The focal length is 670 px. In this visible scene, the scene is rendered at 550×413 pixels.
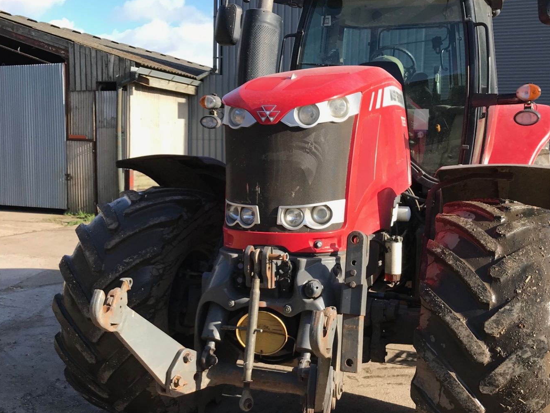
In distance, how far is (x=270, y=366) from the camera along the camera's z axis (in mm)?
3676

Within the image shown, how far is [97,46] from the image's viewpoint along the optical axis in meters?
13.3

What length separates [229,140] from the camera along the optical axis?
3.04 m

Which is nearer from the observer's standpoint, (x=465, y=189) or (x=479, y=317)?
(x=479, y=317)

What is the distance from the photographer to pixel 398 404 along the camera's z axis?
378 cm

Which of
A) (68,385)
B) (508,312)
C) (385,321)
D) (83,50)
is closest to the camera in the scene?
(508,312)

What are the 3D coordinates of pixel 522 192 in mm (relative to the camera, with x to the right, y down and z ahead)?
(1227, -67, 3313)

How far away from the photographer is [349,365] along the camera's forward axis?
2653 millimetres

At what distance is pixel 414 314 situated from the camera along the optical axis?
2988 millimetres

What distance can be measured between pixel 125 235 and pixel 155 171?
0.90m

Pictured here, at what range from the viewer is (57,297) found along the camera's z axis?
3397 millimetres

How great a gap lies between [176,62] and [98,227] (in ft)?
48.4

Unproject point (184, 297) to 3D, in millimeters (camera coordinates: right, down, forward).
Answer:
(-455, 458, 3361)

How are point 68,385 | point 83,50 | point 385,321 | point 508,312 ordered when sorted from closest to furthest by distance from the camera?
point 508,312, point 385,321, point 68,385, point 83,50

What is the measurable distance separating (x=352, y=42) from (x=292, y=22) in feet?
27.6

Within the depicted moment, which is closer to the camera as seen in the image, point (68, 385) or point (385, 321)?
point (385, 321)

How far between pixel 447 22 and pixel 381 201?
5.56 ft

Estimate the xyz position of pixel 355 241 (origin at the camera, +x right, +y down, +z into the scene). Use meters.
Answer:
(0.32, 0.14, 2.64)

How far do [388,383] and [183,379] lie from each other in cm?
191

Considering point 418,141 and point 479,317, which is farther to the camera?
point 418,141

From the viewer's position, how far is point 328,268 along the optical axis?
109 inches

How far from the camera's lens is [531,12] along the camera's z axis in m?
12.0

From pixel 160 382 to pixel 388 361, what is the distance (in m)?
2.41
